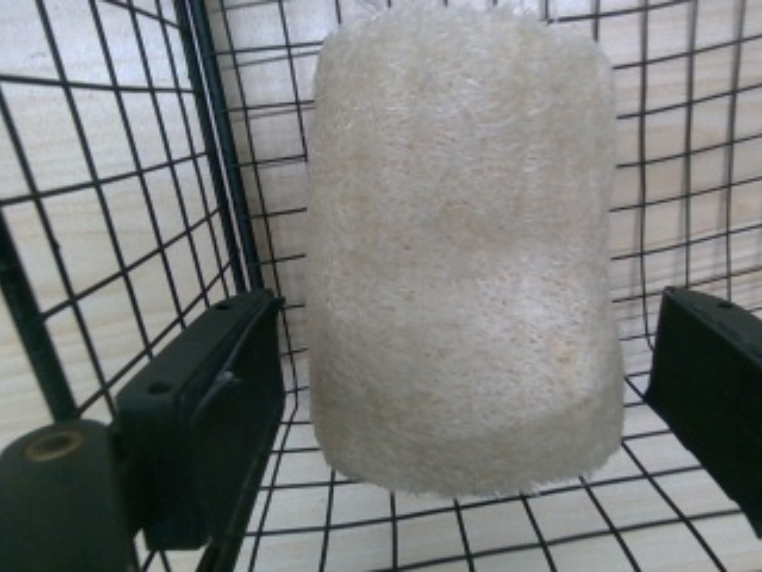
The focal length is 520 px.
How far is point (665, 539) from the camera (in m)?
0.186
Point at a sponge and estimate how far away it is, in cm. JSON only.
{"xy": [467, 361], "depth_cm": 8.1}
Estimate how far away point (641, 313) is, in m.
0.156
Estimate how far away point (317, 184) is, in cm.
8.6
